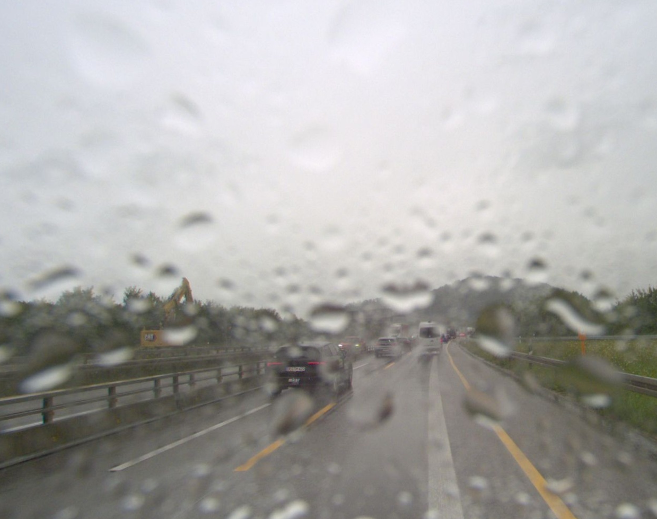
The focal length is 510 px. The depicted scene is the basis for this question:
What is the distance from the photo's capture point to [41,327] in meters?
54.1

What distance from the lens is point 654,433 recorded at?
684 cm

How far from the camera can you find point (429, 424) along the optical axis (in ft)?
26.7

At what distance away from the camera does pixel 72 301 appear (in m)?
63.1

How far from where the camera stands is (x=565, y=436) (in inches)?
266

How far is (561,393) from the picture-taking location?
1208 centimetres

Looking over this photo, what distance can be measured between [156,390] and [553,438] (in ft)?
25.5

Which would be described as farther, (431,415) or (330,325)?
(330,325)

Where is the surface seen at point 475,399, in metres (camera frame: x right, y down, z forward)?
(3.48, 3.23, 11.37)

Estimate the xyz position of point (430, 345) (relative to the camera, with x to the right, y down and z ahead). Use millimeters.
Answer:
(7946, 6475, 38068)

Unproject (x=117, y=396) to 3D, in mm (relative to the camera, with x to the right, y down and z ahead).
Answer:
(-3542, 2381, 9468)

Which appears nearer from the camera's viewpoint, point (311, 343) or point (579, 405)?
point (579, 405)

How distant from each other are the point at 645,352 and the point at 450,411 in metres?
16.3

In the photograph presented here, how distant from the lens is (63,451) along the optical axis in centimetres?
769

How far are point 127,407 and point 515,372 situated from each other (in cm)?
1448

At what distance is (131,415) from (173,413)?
4.54ft

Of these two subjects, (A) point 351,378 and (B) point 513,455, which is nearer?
(B) point 513,455

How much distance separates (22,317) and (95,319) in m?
10.1

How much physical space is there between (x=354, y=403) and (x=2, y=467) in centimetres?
770

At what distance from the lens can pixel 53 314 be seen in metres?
59.3

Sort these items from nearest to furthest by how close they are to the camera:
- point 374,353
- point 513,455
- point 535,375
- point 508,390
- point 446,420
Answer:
point 513,455, point 446,420, point 508,390, point 535,375, point 374,353

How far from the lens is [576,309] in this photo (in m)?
68.3

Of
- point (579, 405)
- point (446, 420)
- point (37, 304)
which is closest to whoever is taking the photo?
point (446, 420)
